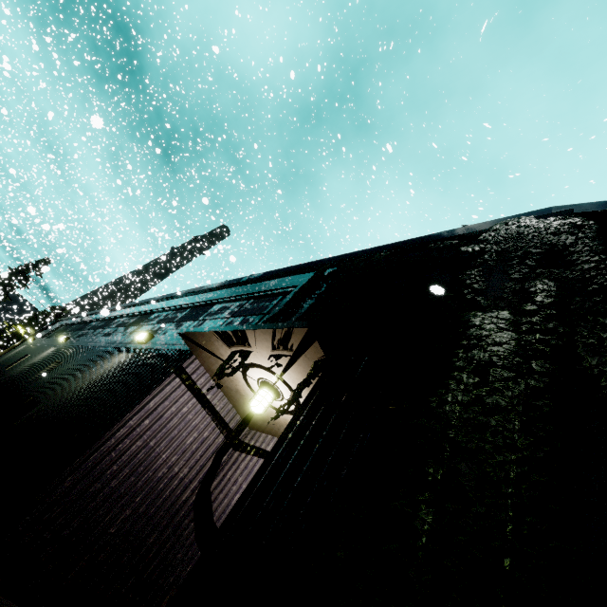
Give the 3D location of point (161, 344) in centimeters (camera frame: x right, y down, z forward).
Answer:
(-316, 92, 675)

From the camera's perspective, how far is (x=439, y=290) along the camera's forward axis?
263 centimetres

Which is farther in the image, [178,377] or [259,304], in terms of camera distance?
[259,304]

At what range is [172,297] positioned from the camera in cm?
1065

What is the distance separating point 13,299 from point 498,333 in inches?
2951

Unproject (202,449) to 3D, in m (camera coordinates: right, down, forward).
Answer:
(-1.79, 2.58, 5.38)

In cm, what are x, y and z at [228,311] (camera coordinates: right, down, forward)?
(-178, 19, 716)

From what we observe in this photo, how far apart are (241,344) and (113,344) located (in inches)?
258

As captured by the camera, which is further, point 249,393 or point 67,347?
point 67,347

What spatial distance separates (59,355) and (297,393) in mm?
12145

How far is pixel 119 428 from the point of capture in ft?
14.6

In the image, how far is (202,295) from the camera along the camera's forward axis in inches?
359

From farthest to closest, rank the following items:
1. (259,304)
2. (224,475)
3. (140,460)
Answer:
(259,304)
(224,475)
(140,460)

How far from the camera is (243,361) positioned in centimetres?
407

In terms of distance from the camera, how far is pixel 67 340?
13.5 metres

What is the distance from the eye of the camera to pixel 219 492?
5137mm

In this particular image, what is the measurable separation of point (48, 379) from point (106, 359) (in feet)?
8.42

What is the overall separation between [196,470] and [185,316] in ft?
14.4

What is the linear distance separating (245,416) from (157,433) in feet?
5.20

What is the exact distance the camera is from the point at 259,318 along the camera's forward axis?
592cm

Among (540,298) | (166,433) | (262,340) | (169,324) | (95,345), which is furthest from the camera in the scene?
(95,345)

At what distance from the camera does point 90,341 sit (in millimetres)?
10734

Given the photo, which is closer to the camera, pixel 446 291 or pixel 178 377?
pixel 446 291
